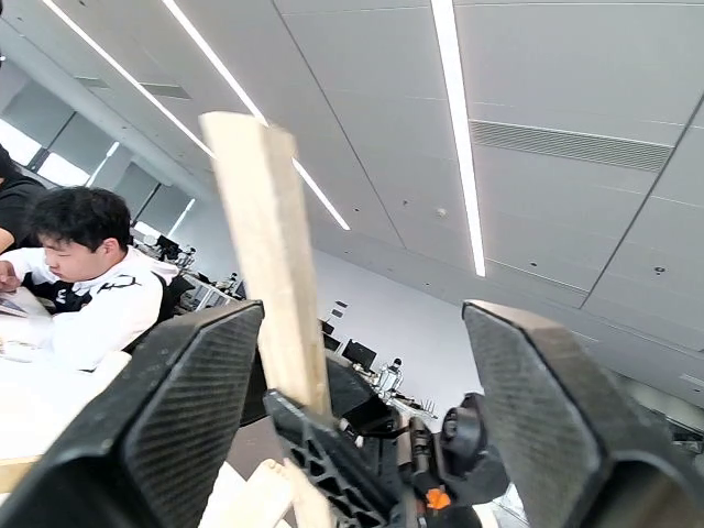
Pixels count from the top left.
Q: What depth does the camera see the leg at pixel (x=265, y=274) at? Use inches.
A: 5.3 inches
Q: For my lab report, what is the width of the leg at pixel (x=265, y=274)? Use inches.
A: 1.2 inches
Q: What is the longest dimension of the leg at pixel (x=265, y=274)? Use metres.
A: 0.123 metres
